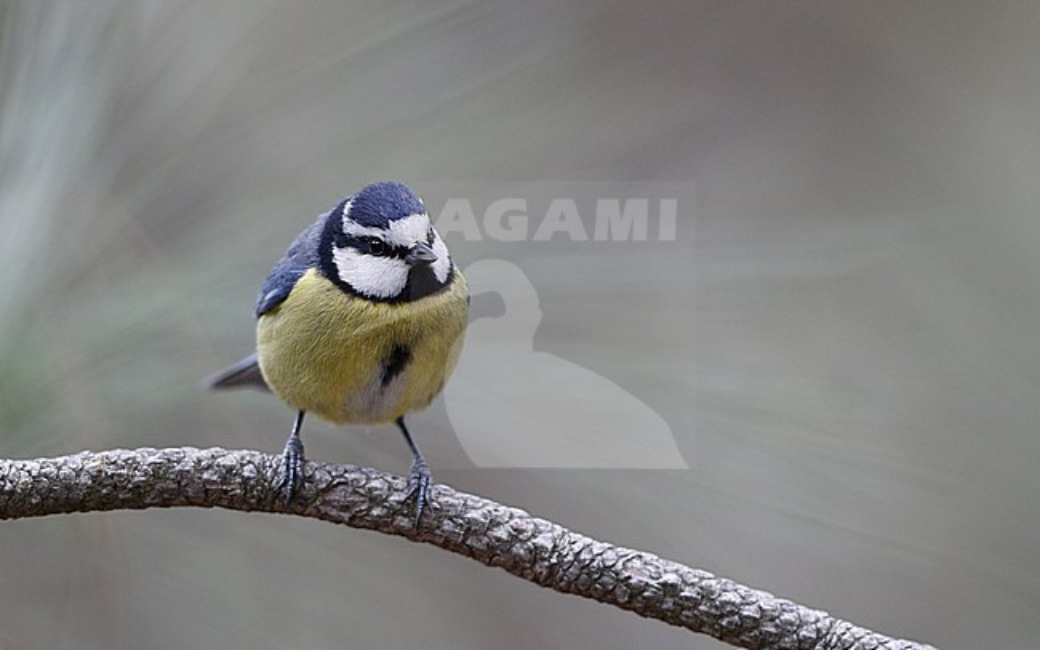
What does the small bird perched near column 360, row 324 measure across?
~51 millimetres
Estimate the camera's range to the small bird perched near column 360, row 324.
~459 millimetres
